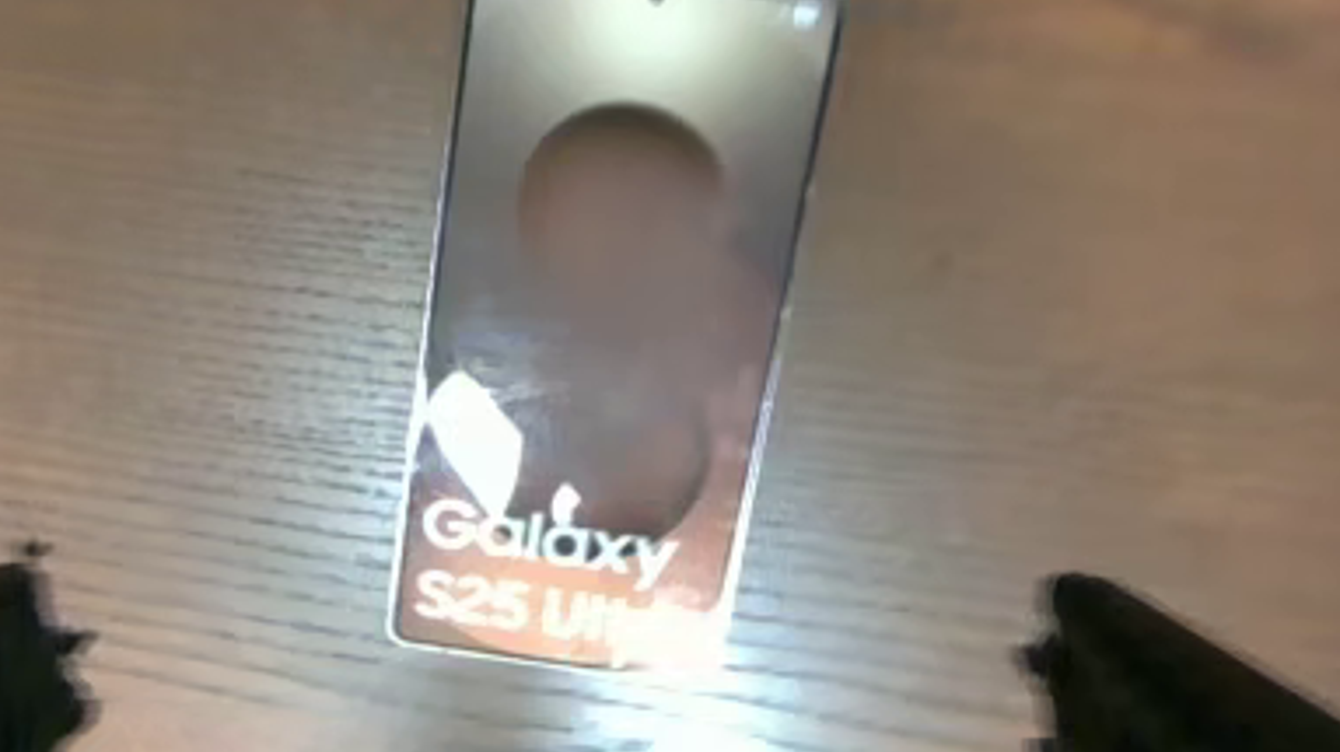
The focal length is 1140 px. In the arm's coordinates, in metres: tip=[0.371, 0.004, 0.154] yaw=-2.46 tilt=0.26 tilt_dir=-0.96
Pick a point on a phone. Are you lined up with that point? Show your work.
Phone: at (645, 61)
Going straight down, the gripper lands at: (559, 252)
Error right in the image ≈ 0.017 m
Error up in the image ≈ 0.042 m
Image right, in the arm's axes = (cos(yaw), sin(yaw)) = (cos(-2.46), sin(-2.46)) = (-0.777, -0.630)
Image up, in the arm's axes = (-sin(yaw), cos(yaw)) = (0.630, -0.777)
Move = error right · image right + error up · image up = 0.017 · (-0.777, -0.630) + 0.042 · (0.630, -0.777) = (0.013, -0.043) m
New position = tip + move = (0.371, 0.004) + (0.013, -0.043) = (0.384, -0.039) m
Distance to move = √(0.013² + (-0.043)²) = 0.045 m
Lined up (within 0.02 m)? 0.045 ≥ 0.02, so no
